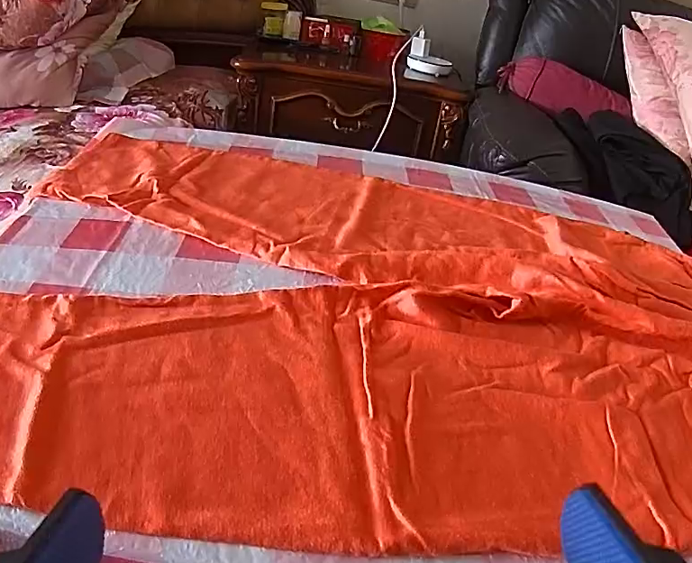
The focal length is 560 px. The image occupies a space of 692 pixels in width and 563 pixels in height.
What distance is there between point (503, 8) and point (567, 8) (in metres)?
0.18

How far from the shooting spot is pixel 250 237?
1.729ft

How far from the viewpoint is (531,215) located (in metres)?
0.67

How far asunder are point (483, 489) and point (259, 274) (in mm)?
261

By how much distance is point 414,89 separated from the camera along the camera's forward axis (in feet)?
4.24

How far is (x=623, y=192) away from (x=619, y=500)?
773 millimetres

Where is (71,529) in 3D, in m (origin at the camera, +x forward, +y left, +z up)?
(0.092, 0.054, -0.047)

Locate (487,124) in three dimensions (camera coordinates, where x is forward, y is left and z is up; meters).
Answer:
(1.079, -0.285, 0.324)

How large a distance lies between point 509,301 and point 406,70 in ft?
3.54

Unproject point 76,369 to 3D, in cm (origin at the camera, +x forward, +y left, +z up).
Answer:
(35.7, 19.1, -5.9)

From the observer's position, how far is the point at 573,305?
0.48m

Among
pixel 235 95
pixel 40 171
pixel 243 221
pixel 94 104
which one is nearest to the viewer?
pixel 243 221

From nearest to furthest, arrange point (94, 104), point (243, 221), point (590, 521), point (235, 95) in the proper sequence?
point (590, 521) < point (243, 221) < point (94, 104) < point (235, 95)

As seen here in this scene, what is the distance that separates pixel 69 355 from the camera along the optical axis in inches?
14.41

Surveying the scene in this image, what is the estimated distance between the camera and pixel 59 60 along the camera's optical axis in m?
1.16

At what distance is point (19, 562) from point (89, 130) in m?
1.18

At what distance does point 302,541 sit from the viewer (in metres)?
0.28

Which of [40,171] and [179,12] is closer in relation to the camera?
[40,171]

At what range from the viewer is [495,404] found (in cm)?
38.6

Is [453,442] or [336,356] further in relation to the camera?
[336,356]

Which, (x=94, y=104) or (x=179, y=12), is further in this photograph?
(x=179, y=12)

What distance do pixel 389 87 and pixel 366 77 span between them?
0.06 meters

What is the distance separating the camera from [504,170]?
3.089 feet
